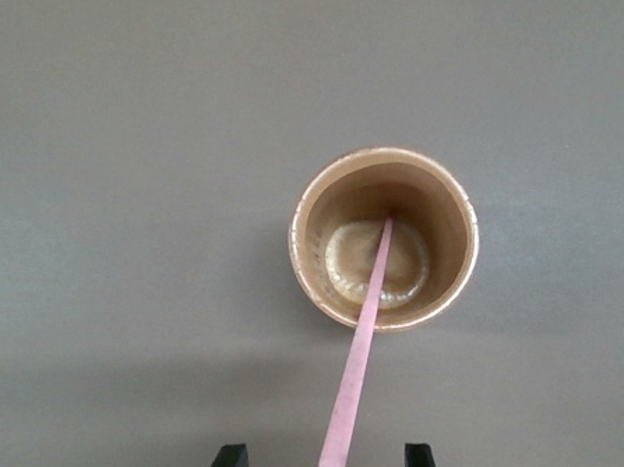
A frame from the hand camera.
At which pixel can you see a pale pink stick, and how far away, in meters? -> x=355, y=374, 0.188 m
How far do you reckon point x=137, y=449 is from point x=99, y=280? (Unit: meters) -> Approx. 0.114 m.
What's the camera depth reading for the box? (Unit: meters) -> I don't see the box anywhere in the frame.
